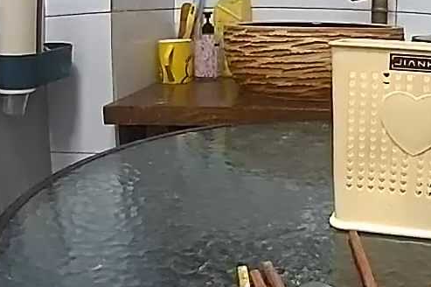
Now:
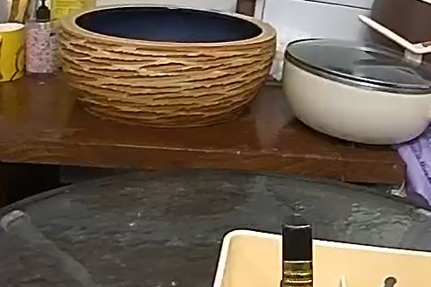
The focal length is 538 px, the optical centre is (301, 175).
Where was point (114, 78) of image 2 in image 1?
[270, 57]
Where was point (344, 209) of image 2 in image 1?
out of view
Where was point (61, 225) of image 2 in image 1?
[228, 137]
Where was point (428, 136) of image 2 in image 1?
out of view
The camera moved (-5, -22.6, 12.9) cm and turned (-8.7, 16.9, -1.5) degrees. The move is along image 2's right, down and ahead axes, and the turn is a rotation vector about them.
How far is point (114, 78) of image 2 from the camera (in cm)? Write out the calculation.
Match in image 1: (270, 57)
Lens distortion: too large to triangulate
Estimated depth ≈ 76.9 cm
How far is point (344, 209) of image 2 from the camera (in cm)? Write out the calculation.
Match in image 1: out of view, so can't triangulate
Estimated depth ≈ 70.2 cm
